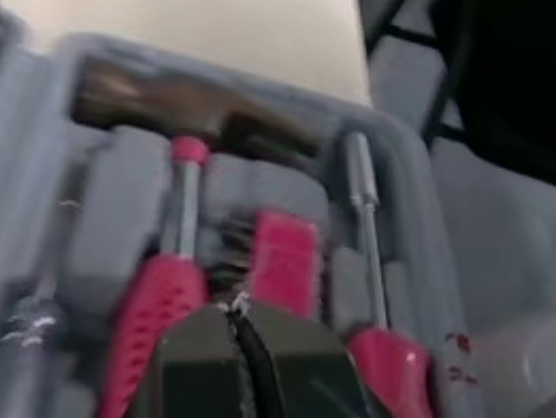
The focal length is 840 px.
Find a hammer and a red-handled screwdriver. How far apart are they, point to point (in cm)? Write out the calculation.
Hammer: at (180, 103), depth ≈ 24.8 cm
Red-handled screwdriver: at (393, 363), depth ≈ 18.4 cm
Offset in the image plane ≈ 8.3 cm
Depth offset = 24.8 - 18.4 = 6.4 cm
Distance = √(offset in the image plane² + depth offset²) = √(8.3² + 6.4²) = 10.5 cm
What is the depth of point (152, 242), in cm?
21.2
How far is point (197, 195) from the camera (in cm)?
22.7
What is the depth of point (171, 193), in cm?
22.7
